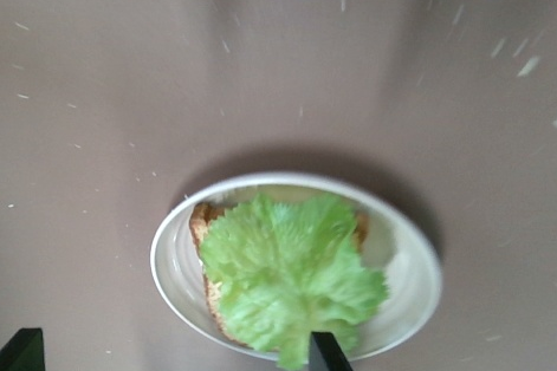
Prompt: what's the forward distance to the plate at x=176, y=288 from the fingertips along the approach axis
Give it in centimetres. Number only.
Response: 18.4

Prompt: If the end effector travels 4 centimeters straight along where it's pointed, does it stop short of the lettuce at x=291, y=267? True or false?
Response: true

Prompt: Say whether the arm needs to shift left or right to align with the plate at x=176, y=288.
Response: left

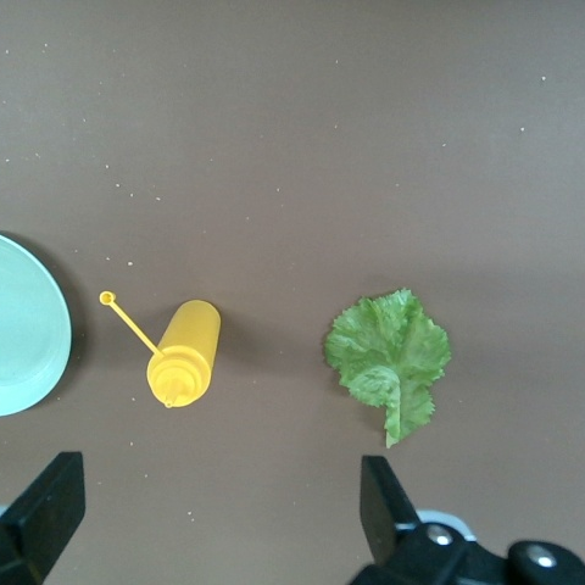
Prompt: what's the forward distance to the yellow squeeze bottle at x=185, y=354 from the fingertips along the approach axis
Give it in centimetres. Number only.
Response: 18.6

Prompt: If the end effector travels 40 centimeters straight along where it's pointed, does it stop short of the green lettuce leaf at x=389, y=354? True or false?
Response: false

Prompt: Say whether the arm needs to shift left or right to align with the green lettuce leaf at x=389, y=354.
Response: right

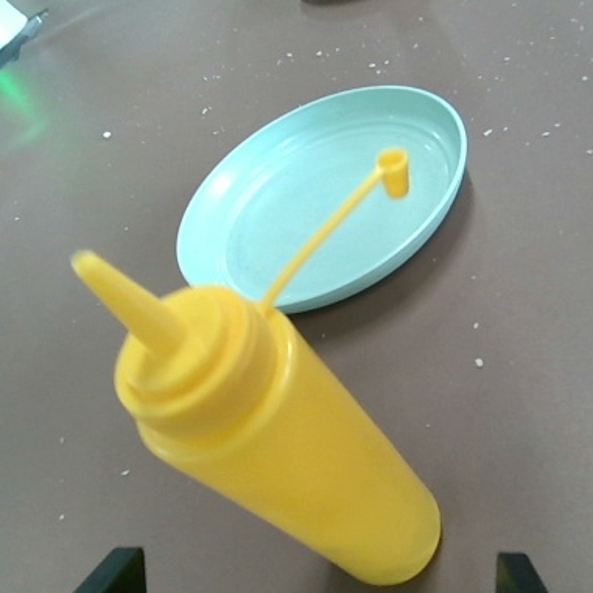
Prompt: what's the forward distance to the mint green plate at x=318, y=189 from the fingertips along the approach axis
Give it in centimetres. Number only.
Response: 27.0

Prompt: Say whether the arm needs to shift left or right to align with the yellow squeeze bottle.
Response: left

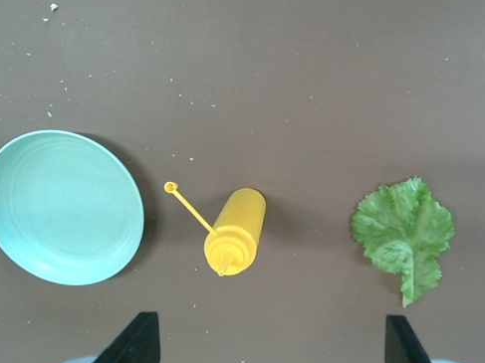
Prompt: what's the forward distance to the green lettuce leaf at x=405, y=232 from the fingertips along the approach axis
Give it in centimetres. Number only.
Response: 31.5

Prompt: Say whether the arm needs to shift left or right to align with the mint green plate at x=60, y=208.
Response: left

